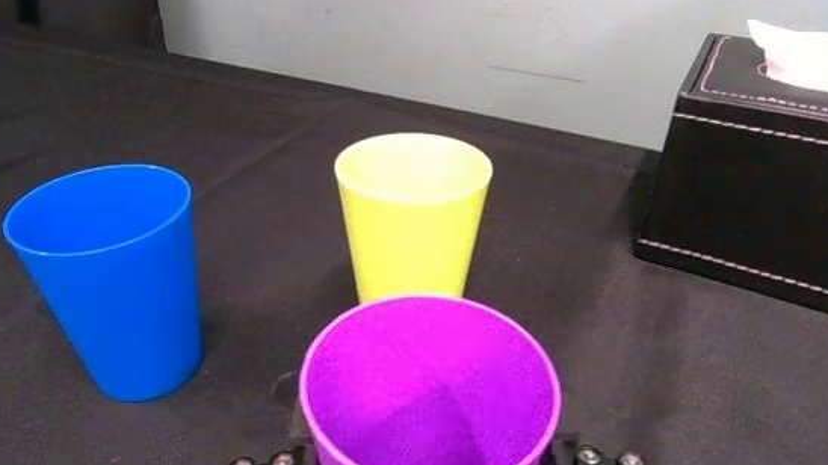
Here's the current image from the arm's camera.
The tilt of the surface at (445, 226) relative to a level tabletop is 85 deg.
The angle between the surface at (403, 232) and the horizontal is 85 deg.
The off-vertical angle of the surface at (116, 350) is 7 deg.
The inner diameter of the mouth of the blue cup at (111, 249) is 6.0 centimetres.
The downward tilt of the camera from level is 34 deg.
